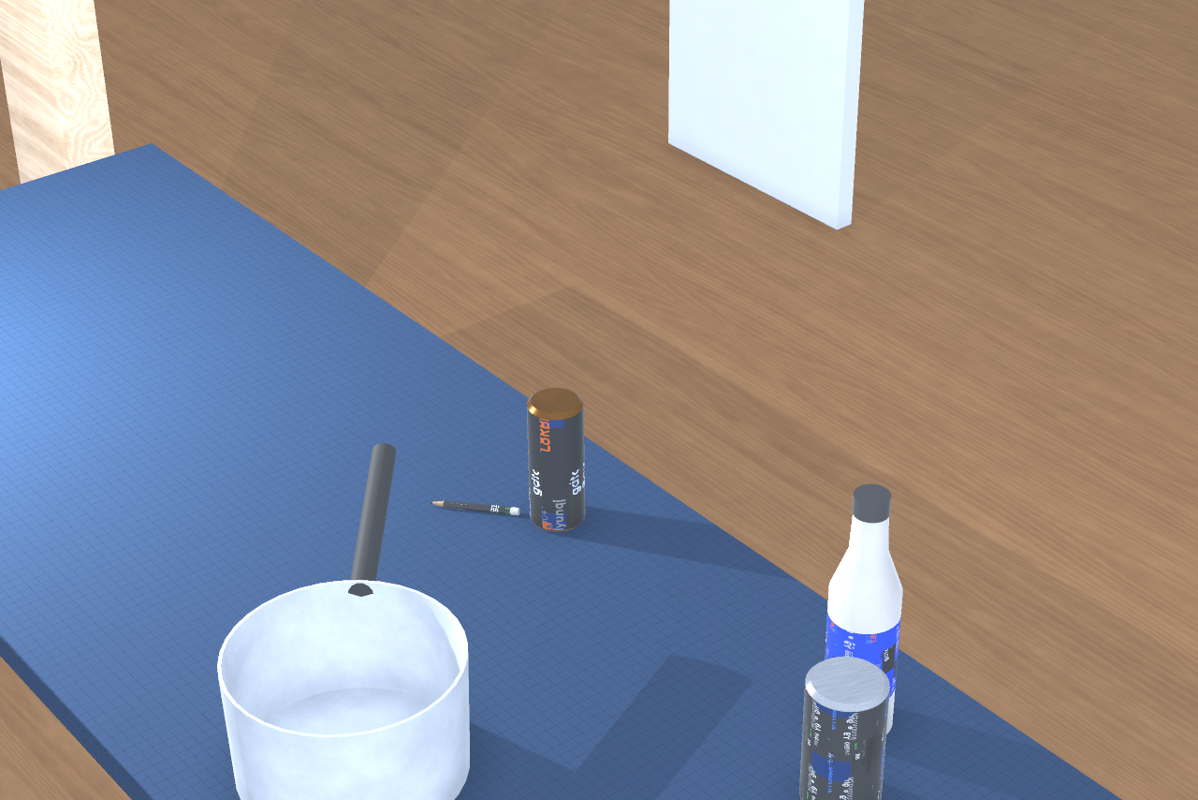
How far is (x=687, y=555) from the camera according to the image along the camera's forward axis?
207.3 cm

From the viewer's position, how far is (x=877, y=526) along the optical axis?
174.8 cm

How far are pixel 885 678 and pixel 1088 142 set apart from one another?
10.383 feet

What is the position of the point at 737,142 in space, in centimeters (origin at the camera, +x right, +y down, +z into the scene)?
(28.2, -52.5, 451.2)

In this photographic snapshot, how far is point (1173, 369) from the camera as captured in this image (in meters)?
3.903

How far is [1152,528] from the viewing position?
3494 millimetres

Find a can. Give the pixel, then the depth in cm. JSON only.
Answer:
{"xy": [844, 731], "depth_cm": 171.0}

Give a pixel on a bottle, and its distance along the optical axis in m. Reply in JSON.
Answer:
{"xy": [867, 591], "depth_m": 1.769}

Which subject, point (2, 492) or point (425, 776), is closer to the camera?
point (425, 776)

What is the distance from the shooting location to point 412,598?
184.2 centimetres

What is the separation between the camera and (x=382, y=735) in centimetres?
169.3

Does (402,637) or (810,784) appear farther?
(402,637)

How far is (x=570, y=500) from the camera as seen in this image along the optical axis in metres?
2.086

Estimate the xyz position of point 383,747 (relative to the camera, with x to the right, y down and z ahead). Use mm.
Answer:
(-166, 267, 1699)

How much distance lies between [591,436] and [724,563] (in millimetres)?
1683

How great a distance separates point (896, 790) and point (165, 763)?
0.602m

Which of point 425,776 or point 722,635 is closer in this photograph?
point 425,776

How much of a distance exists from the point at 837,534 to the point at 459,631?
1761 millimetres

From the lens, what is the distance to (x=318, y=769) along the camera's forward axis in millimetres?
1702
